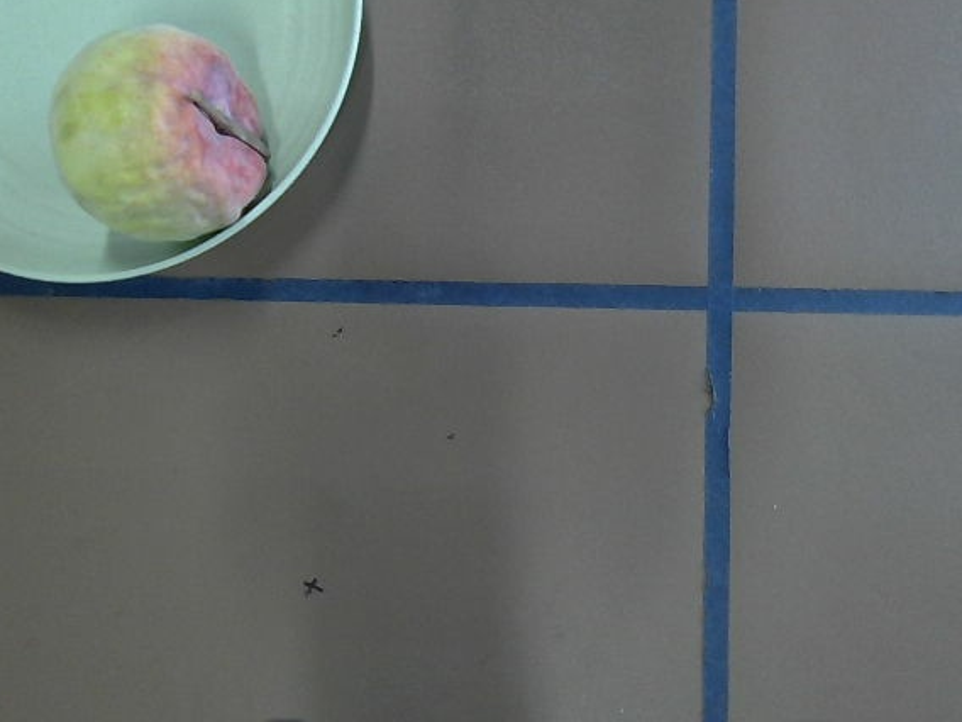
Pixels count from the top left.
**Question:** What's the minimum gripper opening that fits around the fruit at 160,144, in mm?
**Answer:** About 77mm, judging by the image.

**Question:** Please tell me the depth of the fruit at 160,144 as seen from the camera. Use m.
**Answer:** 0.268m from the camera.

